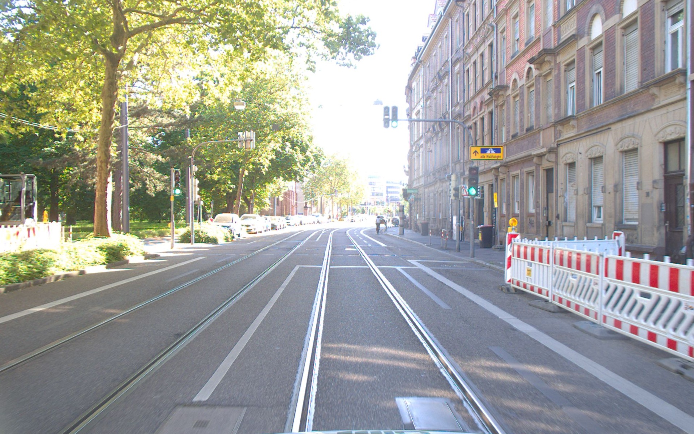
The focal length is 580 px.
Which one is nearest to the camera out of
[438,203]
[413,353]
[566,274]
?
[413,353]

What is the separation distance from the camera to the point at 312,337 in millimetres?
7491

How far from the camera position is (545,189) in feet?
72.5

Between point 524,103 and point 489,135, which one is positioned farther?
point 489,135

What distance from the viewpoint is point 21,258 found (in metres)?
13.5

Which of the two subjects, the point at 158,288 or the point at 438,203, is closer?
the point at 158,288

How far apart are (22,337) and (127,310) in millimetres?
2341

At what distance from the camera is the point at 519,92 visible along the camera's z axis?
981 inches

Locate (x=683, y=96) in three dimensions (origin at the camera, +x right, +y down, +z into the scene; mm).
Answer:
(7419, -2508, 13086)

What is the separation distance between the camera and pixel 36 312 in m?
9.49

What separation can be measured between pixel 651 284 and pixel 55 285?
1219 cm

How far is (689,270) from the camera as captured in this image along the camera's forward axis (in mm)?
6246

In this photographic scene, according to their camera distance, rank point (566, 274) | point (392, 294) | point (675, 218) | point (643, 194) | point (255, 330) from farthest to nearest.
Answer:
point (643, 194) > point (675, 218) > point (392, 294) > point (566, 274) > point (255, 330)

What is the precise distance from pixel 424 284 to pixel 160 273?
7.16 metres

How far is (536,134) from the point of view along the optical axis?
2290 centimetres

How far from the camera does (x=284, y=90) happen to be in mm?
44907

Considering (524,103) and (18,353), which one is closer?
(18,353)

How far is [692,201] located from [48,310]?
41.8 ft

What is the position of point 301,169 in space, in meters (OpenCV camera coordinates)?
(-5.82, -4.69, 66.00)

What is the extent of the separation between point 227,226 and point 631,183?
2866cm

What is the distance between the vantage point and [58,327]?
8.11 m

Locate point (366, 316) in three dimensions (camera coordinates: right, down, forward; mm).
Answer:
(215, 1518, 9065)

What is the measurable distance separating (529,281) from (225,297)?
232 inches
